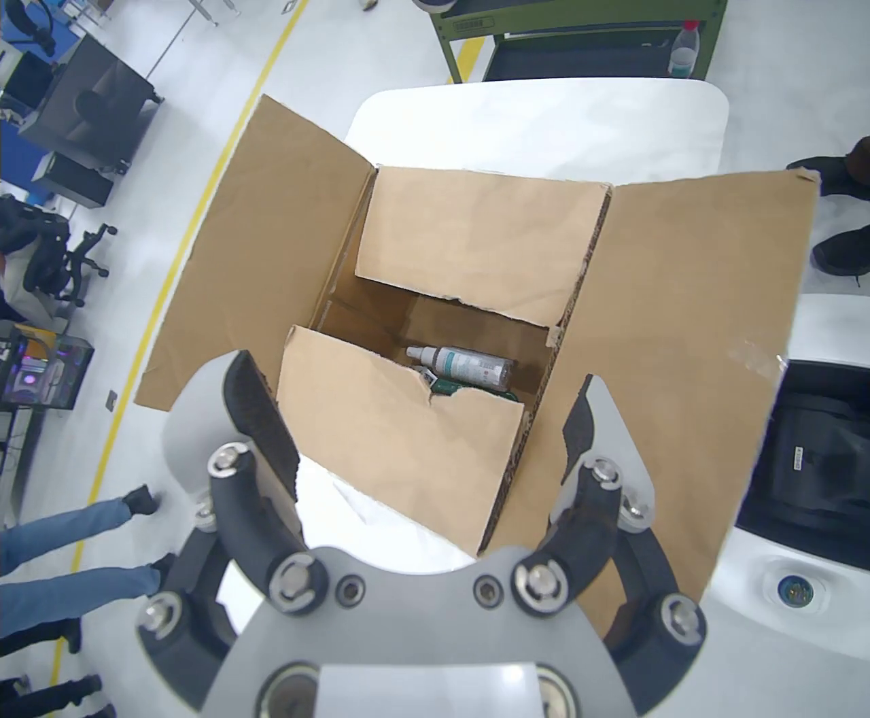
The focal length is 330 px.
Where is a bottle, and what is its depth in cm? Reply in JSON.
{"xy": [470, 364], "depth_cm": 38.8}
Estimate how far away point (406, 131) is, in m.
0.553
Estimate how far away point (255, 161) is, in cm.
28.5
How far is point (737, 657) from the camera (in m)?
0.654
